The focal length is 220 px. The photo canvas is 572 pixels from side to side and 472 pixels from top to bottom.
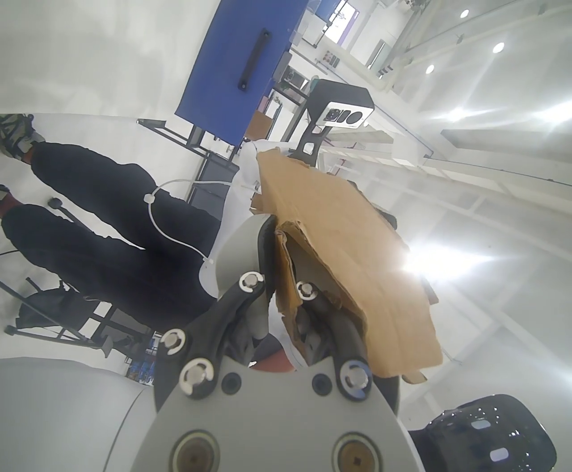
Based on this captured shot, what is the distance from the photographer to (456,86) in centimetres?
421.5

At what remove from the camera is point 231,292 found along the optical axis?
0.089 m

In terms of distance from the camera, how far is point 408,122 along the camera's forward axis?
5.175 metres

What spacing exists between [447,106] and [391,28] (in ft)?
8.009

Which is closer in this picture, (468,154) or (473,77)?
(473,77)

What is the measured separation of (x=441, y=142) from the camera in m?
4.949

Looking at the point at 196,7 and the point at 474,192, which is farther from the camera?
the point at 474,192

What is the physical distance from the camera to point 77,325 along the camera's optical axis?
1.059 m

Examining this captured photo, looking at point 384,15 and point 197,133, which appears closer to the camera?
point 197,133

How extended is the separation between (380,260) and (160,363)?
102 mm

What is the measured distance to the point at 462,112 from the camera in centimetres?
420.4

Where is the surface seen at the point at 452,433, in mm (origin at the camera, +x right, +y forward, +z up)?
(310, 336, -349)

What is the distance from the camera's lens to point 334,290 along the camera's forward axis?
0.095 metres

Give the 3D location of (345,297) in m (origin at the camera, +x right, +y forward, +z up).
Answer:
(0.029, 0.091, -0.027)

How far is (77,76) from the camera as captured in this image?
188 mm

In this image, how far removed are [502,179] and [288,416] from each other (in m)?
5.637

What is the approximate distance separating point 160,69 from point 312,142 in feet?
0.905
